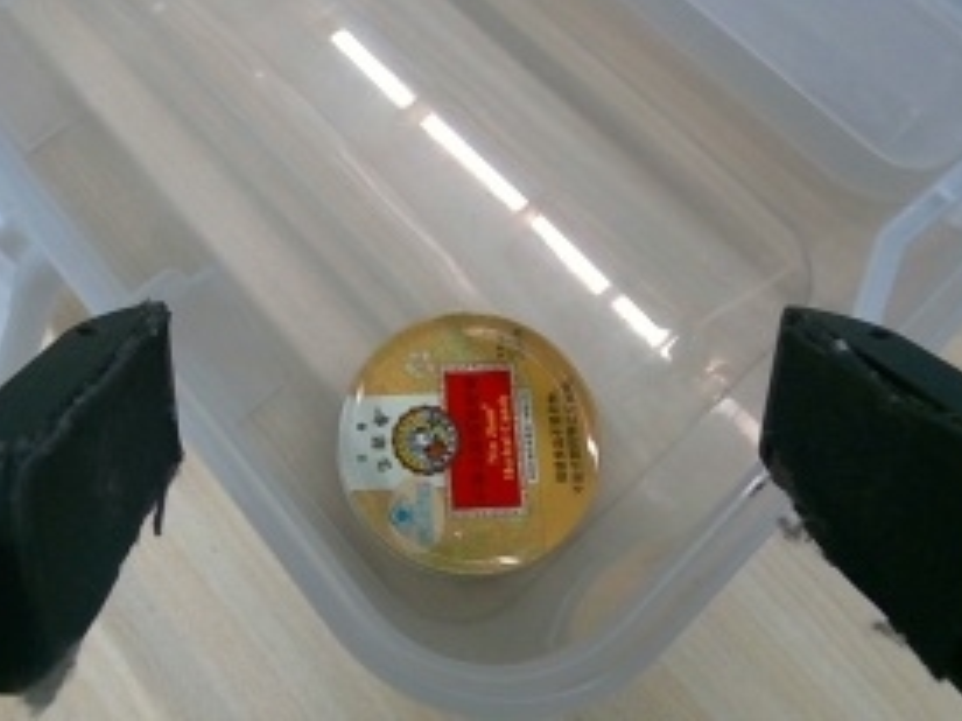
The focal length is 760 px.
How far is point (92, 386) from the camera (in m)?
0.07
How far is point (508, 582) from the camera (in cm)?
21.1
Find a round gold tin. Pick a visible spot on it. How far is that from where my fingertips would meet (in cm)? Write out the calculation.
Where the fingertips would meet: pixel (464, 344), depth: about 11.2 cm
Round gold tin: pixel (470, 442), depth: about 19.7 cm
Forward = object depth - fingertip depth = 19.7 - 11.2 = 8.5 cm
Right of the fingertips: about 0.8 cm
Down from the fingertips: about 3.0 cm
Distance = sqrt(forward^2 + right^2 + down^2) = sqrt(8.5^2 + 0.8^2 + 3.0^2) = 9.0 cm
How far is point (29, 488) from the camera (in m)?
0.06
